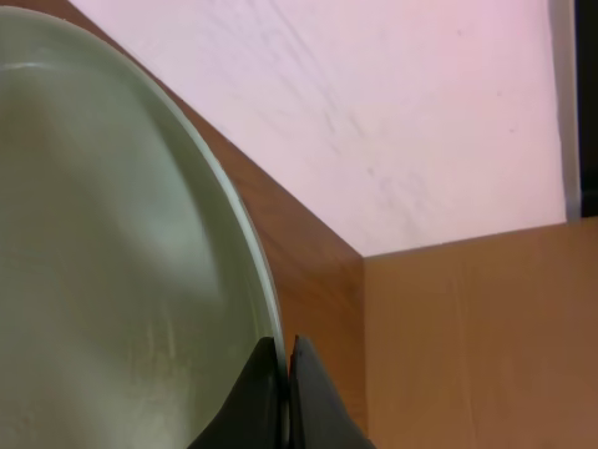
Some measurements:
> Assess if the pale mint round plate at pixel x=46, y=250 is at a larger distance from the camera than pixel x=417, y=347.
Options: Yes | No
No
